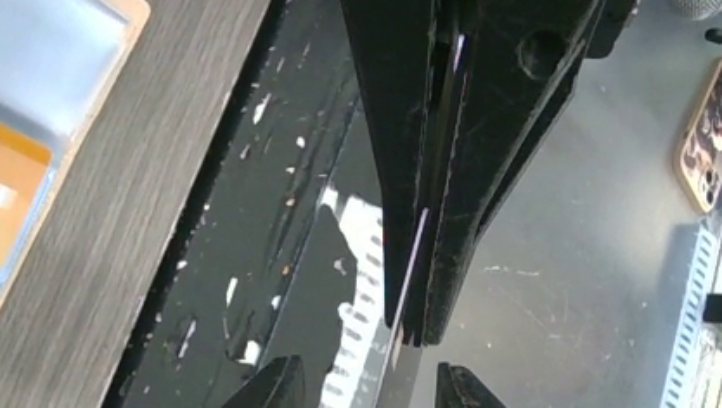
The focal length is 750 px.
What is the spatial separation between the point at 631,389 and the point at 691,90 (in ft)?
0.941

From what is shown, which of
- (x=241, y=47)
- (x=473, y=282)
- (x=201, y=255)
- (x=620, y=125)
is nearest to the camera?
(x=201, y=255)

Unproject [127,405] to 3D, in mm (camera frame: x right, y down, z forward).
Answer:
(-106, 91, 333)

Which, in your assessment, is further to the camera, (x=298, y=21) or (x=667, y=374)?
(x=667, y=374)

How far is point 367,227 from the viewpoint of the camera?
0.430 meters

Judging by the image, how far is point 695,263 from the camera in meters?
0.688

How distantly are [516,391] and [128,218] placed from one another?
0.298m

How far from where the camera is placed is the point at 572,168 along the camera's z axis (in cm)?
56.5

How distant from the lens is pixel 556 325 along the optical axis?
21.44 inches

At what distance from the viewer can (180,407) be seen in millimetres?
349

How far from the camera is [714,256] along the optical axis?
0.717m

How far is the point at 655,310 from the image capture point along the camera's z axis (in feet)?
2.094

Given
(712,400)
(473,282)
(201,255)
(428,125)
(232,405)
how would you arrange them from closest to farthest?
(232,405) → (428,125) → (201,255) → (473,282) → (712,400)

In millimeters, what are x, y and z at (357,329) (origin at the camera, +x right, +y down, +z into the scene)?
(-2, 72, 420)

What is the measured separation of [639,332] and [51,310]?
0.481 m

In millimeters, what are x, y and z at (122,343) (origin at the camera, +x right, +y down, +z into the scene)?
(-107, 63, 334)

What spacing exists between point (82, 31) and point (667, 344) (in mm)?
548

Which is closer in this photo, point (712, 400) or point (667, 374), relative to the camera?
point (667, 374)

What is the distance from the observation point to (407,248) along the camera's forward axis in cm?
16.5

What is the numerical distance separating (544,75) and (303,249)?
276 millimetres

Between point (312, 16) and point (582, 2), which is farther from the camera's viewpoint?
point (312, 16)

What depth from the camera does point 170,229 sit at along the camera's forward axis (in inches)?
13.96

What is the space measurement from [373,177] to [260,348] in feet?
0.394
